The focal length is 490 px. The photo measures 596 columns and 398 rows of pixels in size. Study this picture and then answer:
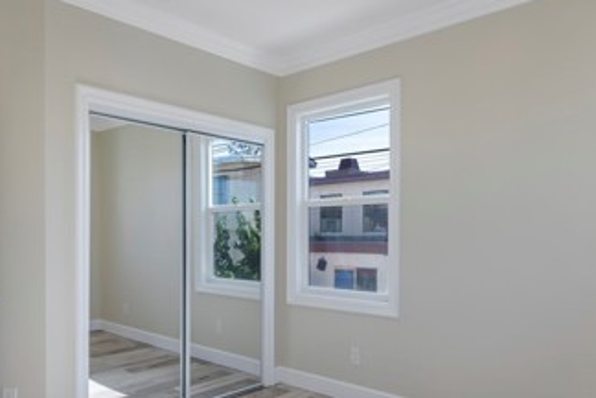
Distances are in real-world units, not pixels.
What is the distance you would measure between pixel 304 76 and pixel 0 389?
10.2ft

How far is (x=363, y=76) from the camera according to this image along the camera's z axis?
12.3ft

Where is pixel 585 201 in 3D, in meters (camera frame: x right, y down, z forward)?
(1.58, 0.02, 2.72)

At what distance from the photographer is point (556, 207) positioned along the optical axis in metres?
2.81

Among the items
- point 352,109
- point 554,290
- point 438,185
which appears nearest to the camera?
point 554,290

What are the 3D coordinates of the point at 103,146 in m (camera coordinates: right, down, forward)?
(-1.35, -0.36, 3.38)

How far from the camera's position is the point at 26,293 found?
108 inches

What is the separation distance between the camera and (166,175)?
3686mm

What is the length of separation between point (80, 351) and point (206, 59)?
2.24 m

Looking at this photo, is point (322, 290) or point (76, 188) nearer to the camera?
point (76, 188)

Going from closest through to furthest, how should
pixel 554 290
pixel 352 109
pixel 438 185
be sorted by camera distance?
pixel 554 290 → pixel 438 185 → pixel 352 109

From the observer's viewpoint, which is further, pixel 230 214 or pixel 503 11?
pixel 230 214

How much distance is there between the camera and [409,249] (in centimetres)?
340

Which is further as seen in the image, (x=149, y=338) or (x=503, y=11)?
(x=149, y=338)

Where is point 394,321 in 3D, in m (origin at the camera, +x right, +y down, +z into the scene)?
(0.69, 0.88, 3.44)

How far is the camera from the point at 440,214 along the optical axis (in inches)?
129

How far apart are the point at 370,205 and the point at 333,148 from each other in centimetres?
60

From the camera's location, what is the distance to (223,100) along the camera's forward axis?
3.83 meters

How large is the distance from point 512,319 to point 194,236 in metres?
2.35

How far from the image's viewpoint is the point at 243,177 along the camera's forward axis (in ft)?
13.5

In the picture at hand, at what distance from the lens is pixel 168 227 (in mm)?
3721

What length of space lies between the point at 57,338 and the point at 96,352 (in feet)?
1.62

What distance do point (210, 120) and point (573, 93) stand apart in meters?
2.37
